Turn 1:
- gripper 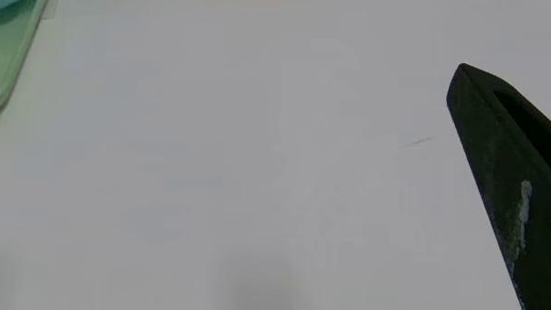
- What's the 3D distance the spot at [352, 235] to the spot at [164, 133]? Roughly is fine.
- 94 mm
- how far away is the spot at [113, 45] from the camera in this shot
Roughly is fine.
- 314 mm
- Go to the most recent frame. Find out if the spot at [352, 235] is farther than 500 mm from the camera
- nope
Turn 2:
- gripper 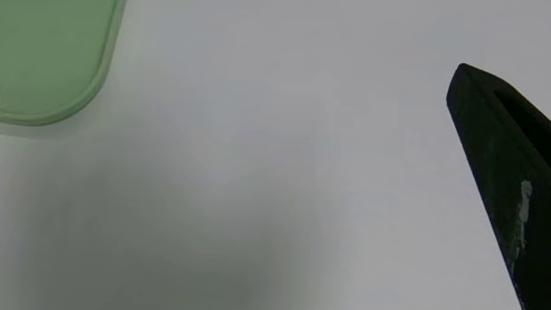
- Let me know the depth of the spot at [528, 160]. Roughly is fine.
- 94 mm
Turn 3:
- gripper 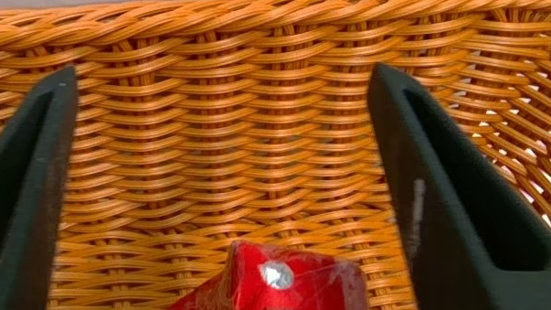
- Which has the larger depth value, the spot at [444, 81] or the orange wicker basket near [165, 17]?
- the spot at [444, 81]
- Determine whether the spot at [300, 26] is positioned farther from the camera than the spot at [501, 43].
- nope
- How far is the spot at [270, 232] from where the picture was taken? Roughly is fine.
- 233 mm
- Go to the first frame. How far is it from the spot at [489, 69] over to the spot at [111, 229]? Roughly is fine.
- 224 mm
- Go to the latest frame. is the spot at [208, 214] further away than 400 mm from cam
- nope
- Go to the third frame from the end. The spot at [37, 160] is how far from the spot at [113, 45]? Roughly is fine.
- 91 mm
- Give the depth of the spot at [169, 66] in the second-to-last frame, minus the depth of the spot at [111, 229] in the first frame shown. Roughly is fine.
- 45 mm
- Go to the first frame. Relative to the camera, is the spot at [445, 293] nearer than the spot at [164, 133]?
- yep
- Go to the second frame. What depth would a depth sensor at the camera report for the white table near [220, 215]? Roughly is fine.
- 253 mm
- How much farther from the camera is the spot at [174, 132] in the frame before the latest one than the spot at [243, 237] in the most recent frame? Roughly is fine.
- 37 mm
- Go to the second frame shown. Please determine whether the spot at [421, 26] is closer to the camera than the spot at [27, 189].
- nope
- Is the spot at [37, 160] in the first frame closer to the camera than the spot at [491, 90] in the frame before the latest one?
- nope
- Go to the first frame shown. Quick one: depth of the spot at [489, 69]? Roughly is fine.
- 342 mm
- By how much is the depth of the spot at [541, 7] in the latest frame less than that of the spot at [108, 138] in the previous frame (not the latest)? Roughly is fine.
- 56 mm
